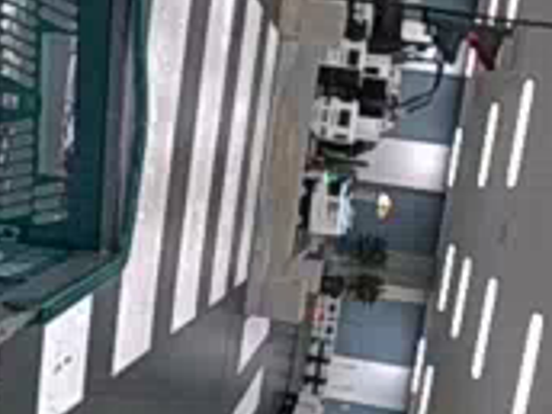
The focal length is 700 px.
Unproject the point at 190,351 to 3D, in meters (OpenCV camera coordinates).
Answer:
(-0.581, 0.988, 4.666)

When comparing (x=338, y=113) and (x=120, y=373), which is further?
(x=338, y=113)

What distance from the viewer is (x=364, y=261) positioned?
1381.5 centimetres

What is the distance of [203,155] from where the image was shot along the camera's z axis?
14.023ft

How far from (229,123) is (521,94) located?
16.753ft

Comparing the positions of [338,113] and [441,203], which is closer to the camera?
[338,113]

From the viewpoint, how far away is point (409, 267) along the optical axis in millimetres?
13634

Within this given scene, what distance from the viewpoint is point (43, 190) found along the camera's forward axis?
0.46 metres

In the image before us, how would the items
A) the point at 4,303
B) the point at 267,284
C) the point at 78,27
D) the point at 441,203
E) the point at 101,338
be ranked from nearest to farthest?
the point at 4,303
the point at 78,27
the point at 101,338
the point at 267,284
the point at 441,203

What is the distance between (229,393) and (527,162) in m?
4.14

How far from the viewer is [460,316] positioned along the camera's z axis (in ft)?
34.17

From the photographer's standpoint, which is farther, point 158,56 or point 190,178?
point 190,178

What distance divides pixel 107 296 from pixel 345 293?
1119.9cm

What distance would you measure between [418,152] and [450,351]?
4.44 meters

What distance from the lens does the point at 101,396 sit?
304.2 cm

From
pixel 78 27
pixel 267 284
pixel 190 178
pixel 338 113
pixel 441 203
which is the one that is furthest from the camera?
pixel 441 203

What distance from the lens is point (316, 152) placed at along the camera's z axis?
9803 mm

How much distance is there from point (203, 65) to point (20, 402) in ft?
7.53

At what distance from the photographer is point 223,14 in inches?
168.15

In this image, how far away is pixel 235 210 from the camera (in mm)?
5579

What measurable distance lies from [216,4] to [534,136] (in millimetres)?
4747

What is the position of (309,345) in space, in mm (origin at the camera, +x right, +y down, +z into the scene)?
(669, 2794, 13855)

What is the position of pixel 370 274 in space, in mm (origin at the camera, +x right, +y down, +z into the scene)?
(1860, 1355, 13771)
